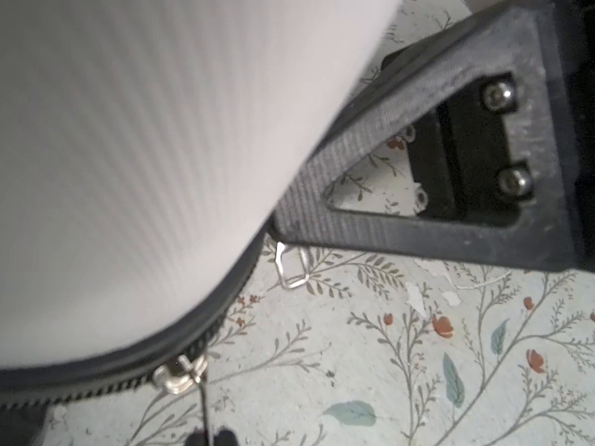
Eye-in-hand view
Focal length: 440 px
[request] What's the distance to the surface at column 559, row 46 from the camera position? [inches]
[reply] 4.9 inches
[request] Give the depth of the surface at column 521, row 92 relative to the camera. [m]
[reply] 0.124 meters
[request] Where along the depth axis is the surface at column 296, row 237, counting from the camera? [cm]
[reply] 12.1 centimeters
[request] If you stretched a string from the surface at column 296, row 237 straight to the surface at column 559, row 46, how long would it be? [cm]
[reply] 7.9 centimeters
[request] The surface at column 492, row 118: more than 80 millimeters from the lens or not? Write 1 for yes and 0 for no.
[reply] 1
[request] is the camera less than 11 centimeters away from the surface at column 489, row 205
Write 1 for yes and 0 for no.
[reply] 0
